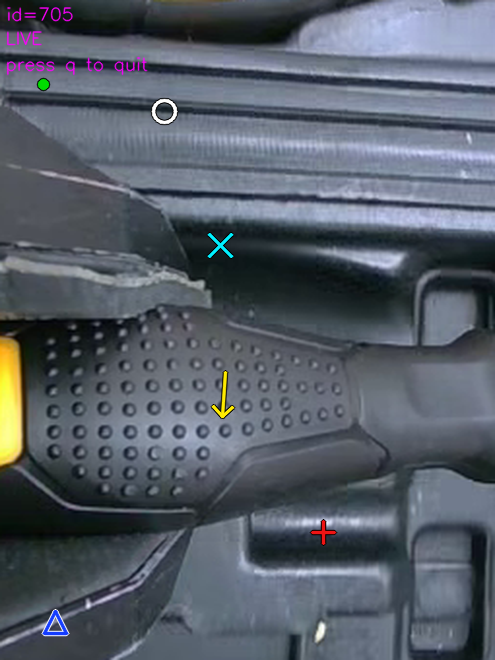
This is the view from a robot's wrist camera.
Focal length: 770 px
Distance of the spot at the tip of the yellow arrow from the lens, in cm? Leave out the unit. 8
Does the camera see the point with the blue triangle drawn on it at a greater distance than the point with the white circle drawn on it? Nope.
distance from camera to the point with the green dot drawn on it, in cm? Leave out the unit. 11
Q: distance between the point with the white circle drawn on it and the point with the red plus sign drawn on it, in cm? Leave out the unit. 7
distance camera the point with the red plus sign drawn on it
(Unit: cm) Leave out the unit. 12
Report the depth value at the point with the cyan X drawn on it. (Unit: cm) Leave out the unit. 11
